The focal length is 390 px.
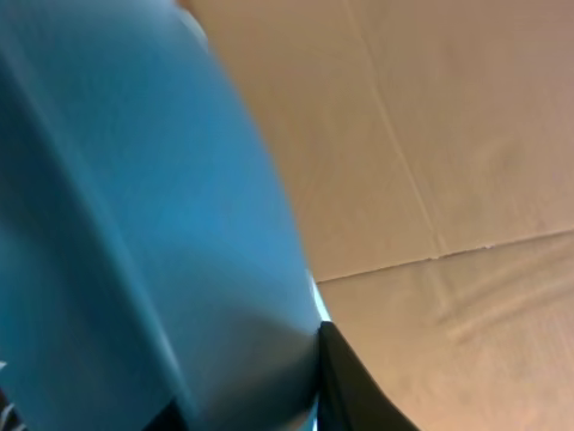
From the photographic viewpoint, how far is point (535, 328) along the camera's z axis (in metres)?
0.399

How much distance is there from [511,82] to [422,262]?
199 mm

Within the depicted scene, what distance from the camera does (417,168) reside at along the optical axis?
0.396m

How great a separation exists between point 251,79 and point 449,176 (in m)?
0.241

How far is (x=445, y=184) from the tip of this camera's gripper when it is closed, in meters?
0.341

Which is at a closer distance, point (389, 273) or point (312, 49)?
point (312, 49)

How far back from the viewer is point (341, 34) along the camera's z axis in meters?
0.383

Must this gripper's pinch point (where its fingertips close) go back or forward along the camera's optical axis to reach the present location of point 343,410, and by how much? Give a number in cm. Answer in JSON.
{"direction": "back", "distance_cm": 3.8}

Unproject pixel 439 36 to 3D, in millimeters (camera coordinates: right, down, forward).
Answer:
(136, -159, 345)

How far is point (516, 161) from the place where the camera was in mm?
353

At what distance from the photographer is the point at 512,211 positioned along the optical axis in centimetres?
36.9

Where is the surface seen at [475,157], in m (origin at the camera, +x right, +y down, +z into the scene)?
(0.178, -0.055, 0.367)

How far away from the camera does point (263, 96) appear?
0.446 metres

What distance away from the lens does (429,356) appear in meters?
0.473

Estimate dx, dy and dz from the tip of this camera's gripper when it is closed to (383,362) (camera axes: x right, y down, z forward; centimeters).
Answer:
(12.7, 15.7, 41.4)

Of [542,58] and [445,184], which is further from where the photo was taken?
[445,184]

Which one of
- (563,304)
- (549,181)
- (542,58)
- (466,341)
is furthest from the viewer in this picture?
(466,341)

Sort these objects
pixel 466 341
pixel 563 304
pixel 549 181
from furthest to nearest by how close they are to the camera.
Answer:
pixel 466 341 > pixel 563 304 > pixel 549 181

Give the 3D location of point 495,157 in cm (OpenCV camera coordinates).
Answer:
(19.3, -5.4, 35.9)

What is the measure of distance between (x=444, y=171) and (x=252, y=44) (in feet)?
0.810

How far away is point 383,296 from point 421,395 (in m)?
0.148

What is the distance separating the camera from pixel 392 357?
499 mm

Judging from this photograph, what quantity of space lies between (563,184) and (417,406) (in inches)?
13.00

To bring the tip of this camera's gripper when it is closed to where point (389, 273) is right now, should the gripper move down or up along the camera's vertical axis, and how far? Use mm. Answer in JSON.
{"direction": "down", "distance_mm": 34}

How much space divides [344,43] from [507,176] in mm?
201

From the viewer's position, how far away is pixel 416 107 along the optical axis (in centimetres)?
37.5

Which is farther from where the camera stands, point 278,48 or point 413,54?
point 278,48
